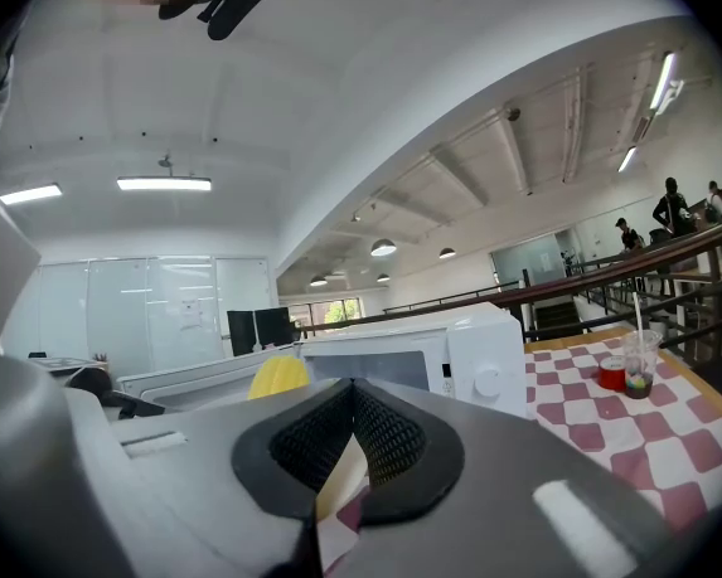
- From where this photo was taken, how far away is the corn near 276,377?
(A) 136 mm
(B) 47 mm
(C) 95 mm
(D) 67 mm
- A
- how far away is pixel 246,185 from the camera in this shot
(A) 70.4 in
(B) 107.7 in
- B
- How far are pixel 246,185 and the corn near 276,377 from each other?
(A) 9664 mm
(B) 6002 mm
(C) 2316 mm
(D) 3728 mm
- D
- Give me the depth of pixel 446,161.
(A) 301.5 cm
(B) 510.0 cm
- A
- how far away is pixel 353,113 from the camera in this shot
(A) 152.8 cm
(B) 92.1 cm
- A
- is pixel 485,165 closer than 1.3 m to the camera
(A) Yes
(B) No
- B
